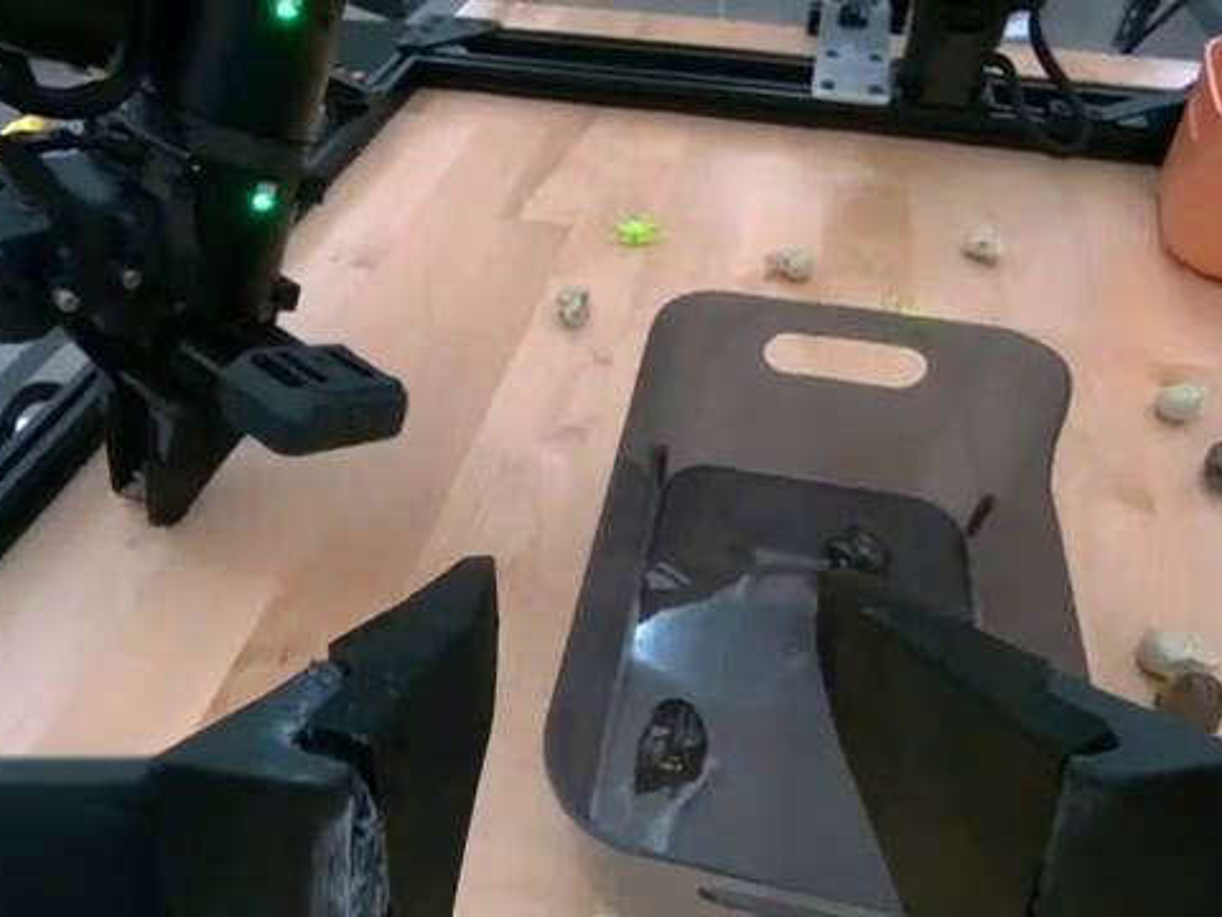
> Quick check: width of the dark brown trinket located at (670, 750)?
2.1 cm
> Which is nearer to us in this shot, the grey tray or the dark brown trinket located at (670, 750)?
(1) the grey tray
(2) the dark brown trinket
(2) the dark brown trinket
